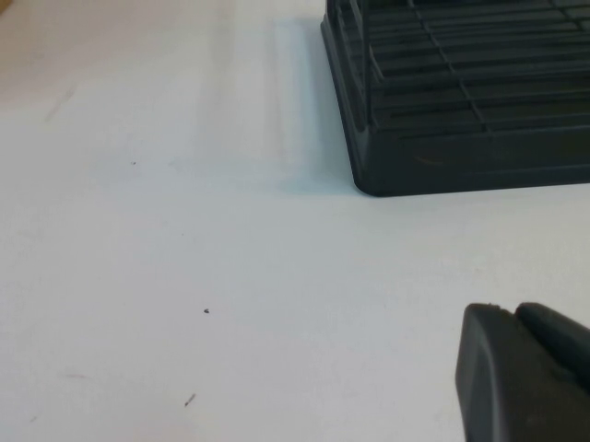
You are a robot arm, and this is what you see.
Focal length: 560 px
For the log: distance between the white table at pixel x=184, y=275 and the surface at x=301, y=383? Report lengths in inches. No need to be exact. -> ~4 inches
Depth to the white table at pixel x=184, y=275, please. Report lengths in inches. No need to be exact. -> ~13 inches
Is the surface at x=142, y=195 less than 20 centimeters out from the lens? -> No
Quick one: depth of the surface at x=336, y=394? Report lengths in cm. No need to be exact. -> ~27 centimeters
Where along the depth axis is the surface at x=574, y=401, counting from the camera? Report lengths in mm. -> ~82 millimeters
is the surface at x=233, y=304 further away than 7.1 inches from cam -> Yes
